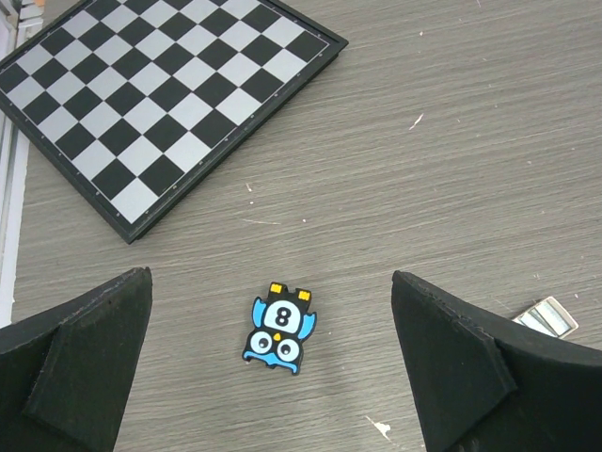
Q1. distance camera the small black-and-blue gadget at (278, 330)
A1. 33.3 cm

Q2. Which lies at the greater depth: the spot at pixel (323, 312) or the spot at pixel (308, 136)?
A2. The spot at pixel (308, 136)

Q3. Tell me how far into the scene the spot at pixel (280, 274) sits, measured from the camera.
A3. 37.0 cm

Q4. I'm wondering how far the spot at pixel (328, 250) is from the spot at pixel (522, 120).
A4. 23.9 cm

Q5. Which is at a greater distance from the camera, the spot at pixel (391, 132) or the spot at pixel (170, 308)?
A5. The spot at pixel (391, 132)

